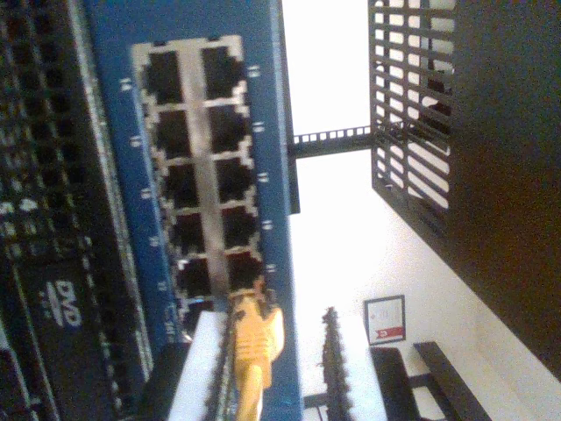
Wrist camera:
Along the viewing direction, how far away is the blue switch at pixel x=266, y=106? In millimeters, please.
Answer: 136 mm
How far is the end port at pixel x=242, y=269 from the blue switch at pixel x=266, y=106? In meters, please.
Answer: 0.05 m
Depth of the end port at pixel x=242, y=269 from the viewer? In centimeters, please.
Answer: 15 cm
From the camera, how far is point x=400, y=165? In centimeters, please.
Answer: 53 cm
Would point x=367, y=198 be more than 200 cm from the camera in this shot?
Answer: yep
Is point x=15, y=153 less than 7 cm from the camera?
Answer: nope
